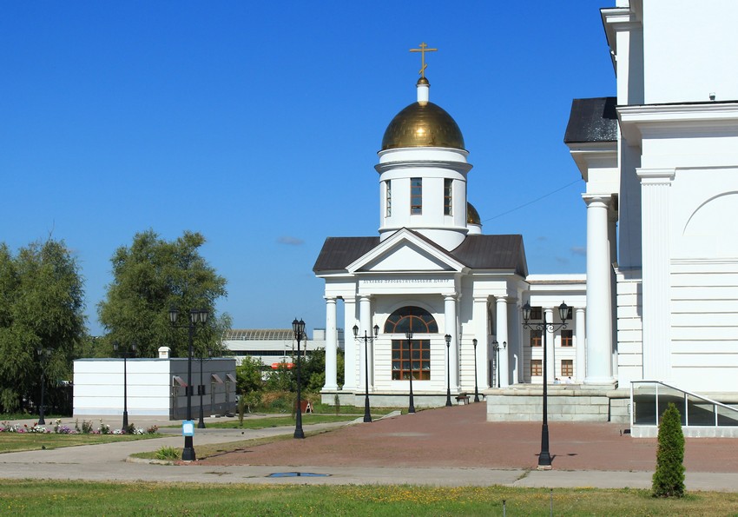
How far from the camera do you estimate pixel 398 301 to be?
210ft

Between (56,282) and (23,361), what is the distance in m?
5.25

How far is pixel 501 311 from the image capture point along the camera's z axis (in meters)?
64.8

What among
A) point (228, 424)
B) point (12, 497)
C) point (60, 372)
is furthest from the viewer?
point (60, 372)

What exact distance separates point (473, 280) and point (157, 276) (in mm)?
25273

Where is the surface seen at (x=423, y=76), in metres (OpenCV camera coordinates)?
(3.31, -11.08, 67.44)

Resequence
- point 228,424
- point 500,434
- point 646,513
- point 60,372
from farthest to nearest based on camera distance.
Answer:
point 60,372 → point 228,424 → point 500,434 → point 646,513

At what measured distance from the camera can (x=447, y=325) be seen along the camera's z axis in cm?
6191

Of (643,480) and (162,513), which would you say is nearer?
(162,513)

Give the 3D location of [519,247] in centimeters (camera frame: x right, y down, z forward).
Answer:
(903, -68, 6625)

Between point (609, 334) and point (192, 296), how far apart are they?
157 feet

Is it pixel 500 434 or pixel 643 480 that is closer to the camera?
pixel 643 480

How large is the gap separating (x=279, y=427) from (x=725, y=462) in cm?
2226

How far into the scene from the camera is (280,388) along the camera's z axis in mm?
73938

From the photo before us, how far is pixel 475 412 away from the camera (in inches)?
1789

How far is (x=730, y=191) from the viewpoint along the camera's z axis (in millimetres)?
27500

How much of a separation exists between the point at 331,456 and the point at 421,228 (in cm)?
4062

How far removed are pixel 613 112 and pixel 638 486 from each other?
2007 centimetres

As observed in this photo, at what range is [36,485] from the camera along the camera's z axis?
1997 cm

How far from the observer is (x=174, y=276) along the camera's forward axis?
78938 millimetres

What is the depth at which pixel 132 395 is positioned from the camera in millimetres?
50906

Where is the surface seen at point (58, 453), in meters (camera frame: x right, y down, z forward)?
(-7.84, 4.91, 27.91)

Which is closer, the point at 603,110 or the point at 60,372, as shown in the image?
the point at 603,110
